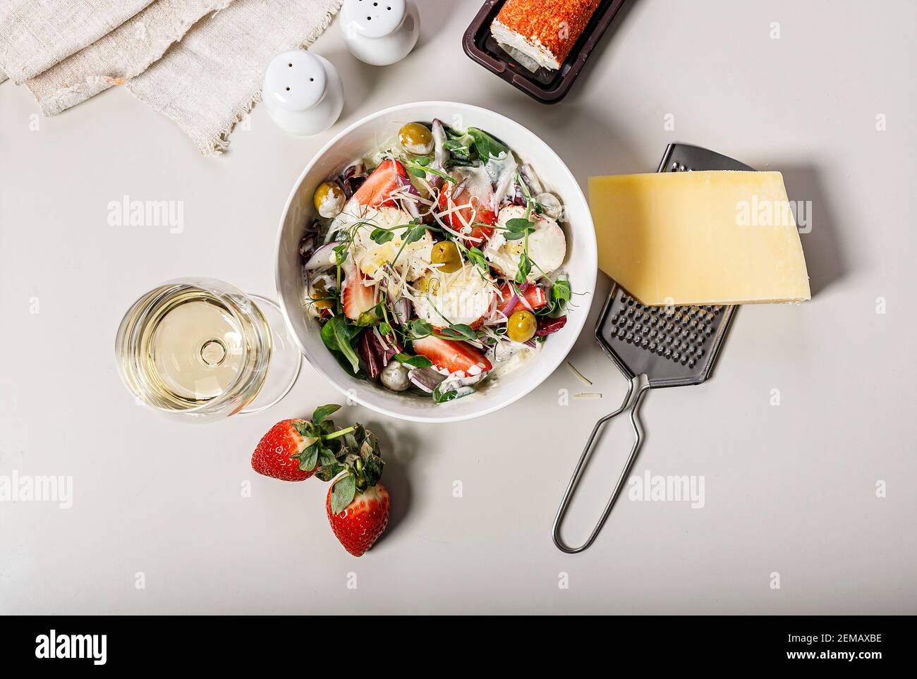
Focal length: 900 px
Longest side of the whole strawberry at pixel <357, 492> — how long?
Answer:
7.3 centimetres
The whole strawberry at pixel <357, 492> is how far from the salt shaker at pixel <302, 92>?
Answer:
21.9 centimetres
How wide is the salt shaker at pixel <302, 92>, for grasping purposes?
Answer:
4.3 centimetres
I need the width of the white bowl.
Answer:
16.2 centimetres
